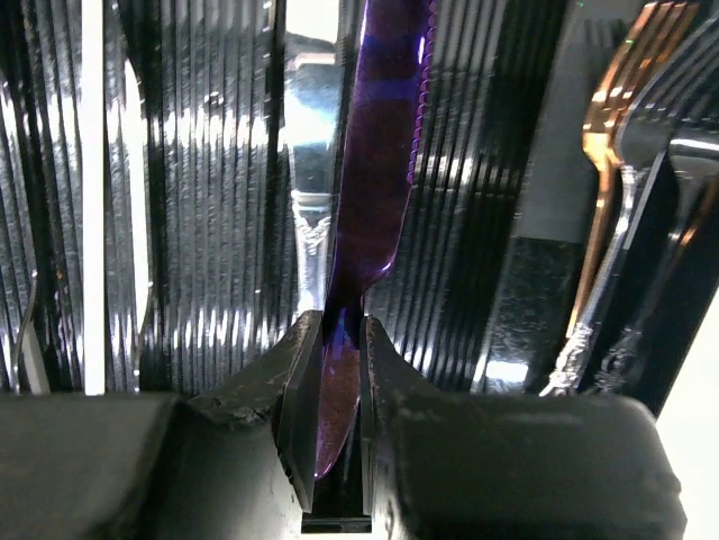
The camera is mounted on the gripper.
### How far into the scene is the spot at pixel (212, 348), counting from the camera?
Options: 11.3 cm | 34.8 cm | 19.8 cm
19.8 cm

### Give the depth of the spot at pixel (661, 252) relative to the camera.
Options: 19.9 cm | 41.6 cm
19.9 cm

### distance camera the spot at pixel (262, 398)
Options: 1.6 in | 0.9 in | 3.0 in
3.0 in

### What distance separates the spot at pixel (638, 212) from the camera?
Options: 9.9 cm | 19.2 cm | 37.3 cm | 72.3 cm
19.2 cm

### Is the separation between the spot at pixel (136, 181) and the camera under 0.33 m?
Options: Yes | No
Yes

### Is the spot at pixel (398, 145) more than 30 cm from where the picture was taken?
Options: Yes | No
No

